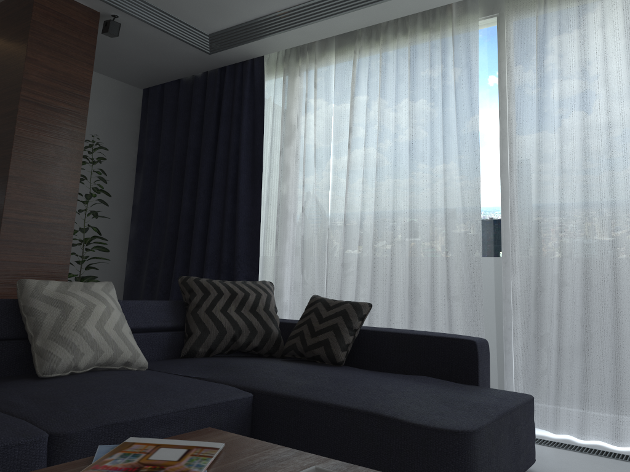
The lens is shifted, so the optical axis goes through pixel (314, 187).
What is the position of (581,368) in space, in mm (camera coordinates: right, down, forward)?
(1358, 924, 2773)

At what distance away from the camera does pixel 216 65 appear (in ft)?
15.3

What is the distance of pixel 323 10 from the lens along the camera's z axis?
3657 millimetres

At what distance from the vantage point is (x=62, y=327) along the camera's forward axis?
2.20 meters

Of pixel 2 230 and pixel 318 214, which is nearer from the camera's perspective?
pixel 2 230

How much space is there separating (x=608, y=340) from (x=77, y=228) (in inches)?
160

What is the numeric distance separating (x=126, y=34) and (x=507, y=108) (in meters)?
2.84

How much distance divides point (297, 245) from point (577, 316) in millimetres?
1937

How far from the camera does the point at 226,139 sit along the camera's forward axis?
4574mm

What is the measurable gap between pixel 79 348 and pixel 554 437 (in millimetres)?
2356

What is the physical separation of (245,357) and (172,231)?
2118 mm

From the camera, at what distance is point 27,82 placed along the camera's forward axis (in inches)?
133

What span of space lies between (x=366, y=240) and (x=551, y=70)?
5.14ft

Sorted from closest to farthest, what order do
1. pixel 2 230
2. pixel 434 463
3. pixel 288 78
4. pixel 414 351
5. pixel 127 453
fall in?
pixel 127 453 → pixel 434 463 → pixel 414 351 → pixel 2 230 → pixel 288 78

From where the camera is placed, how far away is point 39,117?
11.2 ft

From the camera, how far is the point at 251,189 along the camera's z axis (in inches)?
171

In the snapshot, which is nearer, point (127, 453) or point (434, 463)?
point (127, 453)

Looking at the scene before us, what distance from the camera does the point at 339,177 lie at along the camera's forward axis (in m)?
3.93

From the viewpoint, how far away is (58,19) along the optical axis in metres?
3.57

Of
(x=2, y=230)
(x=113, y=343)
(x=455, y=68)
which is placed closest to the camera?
(x=113, y=343)

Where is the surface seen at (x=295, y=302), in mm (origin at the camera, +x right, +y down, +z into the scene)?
(-146, 841, 3964)

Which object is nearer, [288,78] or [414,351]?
[414,351]

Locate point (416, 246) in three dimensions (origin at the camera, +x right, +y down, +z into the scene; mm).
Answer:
(649, 374, 3463)
